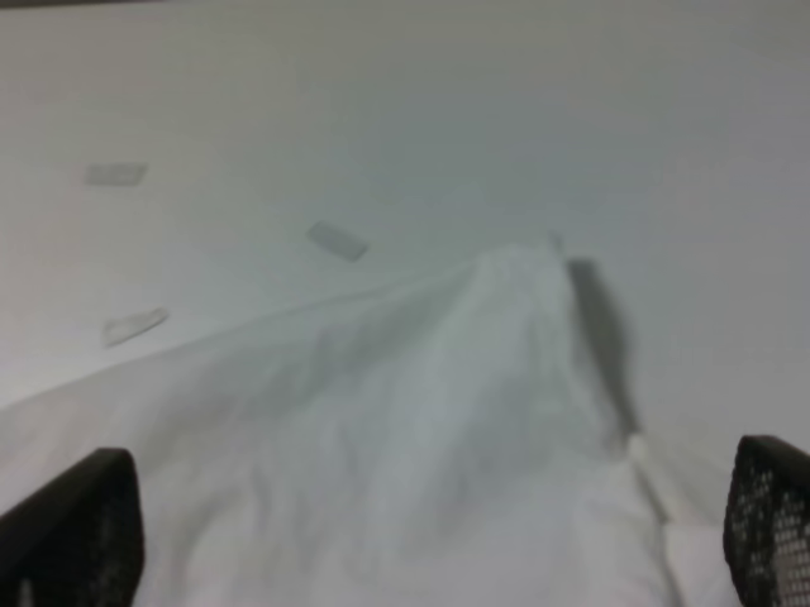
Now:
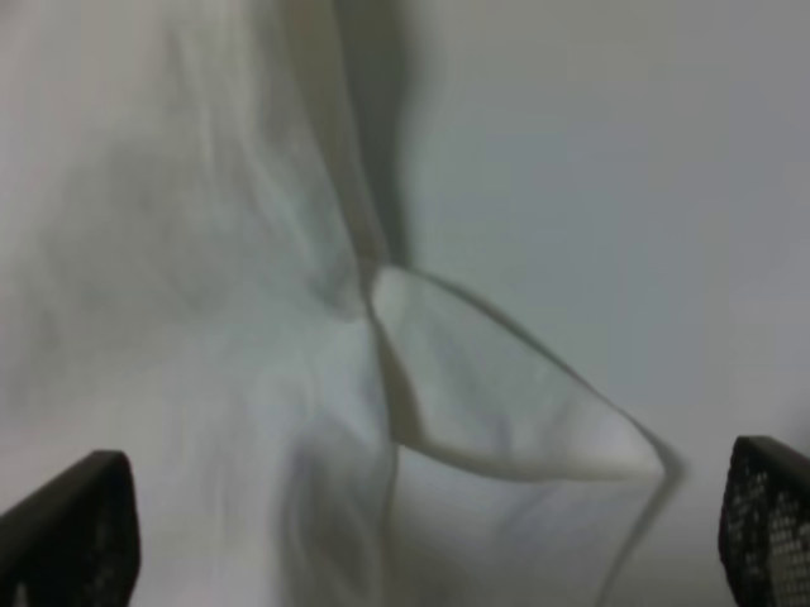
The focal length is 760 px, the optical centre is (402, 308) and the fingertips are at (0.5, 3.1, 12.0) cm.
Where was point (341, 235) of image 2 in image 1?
[609, 416]
